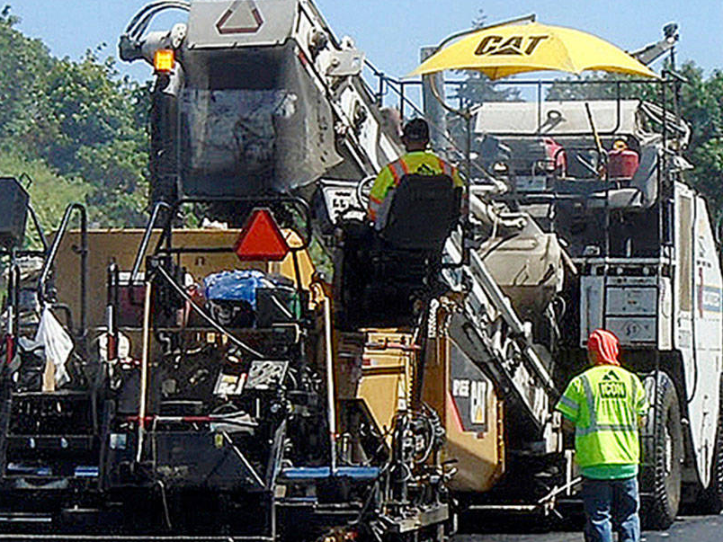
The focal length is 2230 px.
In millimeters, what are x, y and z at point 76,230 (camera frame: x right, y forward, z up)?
(-1767, 13766, 251)

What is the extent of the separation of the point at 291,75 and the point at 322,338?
1472 mm

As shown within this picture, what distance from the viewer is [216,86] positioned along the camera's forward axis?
40.5 feet

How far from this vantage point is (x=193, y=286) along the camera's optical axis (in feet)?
41.0

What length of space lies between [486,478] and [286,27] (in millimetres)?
4628

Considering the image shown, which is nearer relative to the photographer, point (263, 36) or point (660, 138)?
point (263, 36)

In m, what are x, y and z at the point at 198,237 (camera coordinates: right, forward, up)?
(-0.96, 13.06, 0.20)

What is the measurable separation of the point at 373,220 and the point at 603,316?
18.8 ft

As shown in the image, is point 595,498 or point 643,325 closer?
point 595,498

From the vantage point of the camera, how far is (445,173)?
11927 millimetres

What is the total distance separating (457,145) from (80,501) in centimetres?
781

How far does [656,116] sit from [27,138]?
76.4 ft

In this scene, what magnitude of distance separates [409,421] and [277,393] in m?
0.73

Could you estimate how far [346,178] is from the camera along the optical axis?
12891mm

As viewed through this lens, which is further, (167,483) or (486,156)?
(486,156)

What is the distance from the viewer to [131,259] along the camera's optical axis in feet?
43.7

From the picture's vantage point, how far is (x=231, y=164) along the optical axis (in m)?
12.4

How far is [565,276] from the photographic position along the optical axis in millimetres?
17157

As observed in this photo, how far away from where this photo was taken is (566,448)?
671 inches

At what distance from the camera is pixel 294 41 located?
12227 mm

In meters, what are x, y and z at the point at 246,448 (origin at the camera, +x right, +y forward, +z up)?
(-0.61, 11.78, -0.94)
